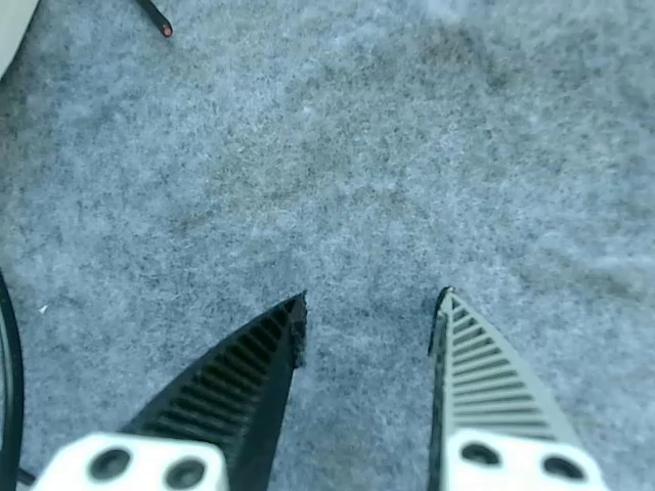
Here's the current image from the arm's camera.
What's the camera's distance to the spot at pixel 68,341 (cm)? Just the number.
16
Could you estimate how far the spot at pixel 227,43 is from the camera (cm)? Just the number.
15
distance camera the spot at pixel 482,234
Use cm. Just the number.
14
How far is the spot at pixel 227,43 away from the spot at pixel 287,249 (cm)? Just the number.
7
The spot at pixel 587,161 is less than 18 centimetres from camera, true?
yes
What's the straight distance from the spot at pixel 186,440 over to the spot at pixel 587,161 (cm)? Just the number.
13
